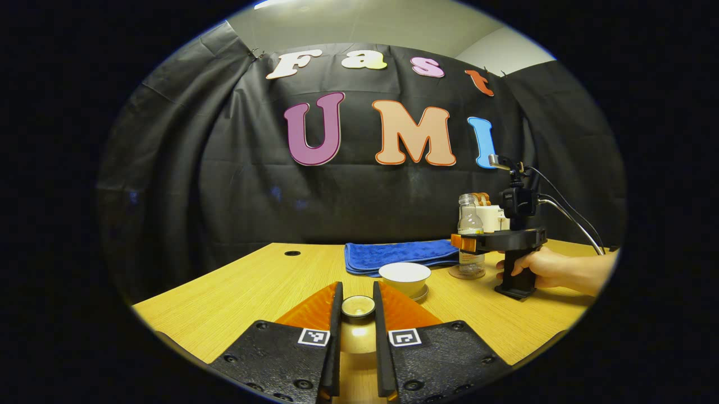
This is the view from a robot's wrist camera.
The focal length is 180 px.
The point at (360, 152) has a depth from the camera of 62.9 centimetres.
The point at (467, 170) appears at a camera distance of 64.0 centimetres.
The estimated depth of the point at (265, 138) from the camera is 63.0 centimetres.
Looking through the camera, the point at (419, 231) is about 67.9 centimetres away.
